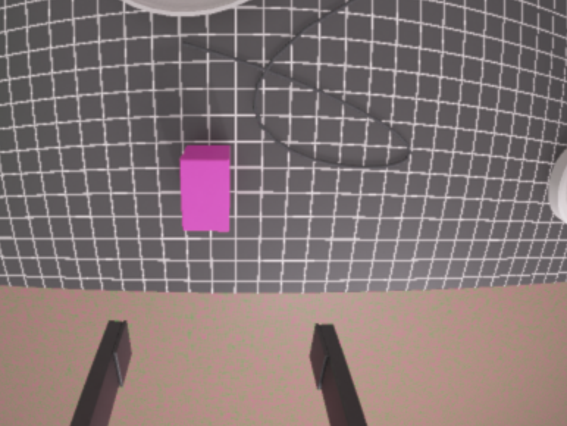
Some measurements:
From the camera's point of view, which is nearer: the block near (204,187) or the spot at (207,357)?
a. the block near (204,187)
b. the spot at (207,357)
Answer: a. the block near (204,187)
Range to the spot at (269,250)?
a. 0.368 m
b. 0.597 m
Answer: a. 0.368 m
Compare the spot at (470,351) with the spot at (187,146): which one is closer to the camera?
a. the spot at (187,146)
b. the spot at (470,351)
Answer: a. the spot at (187,146)
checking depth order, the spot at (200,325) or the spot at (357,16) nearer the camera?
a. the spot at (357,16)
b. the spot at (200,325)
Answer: a. the spot at (357,16)
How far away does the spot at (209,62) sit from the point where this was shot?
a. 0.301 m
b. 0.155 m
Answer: a. 0.301 m
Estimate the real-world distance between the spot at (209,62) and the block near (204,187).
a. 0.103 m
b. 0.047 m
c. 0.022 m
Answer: a. 0.103 m
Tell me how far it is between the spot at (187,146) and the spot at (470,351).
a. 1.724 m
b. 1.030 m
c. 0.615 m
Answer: a. 1.724 m
